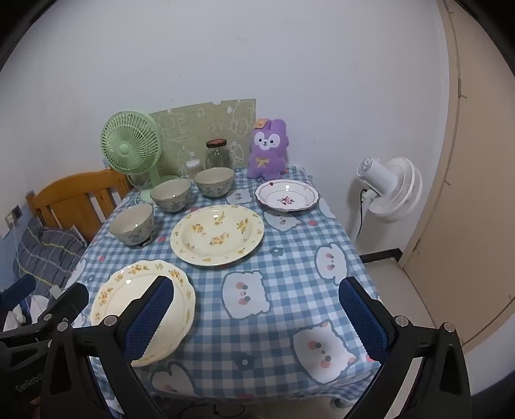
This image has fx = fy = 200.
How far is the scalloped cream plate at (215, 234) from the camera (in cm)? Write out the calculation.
Actual size ≈ 20.5 cm
Opposite edges: (170, 244), (263, 226)
Size in pixels = √((263 - 170)² + (244 - 226)²) = 95 px
Distance = focal length × actual size / size in pixels = 200 × 20.5 / 95 = 43.2 cm
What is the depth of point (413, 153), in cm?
77.5
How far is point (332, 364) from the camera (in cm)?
21.8
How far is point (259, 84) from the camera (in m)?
0.592
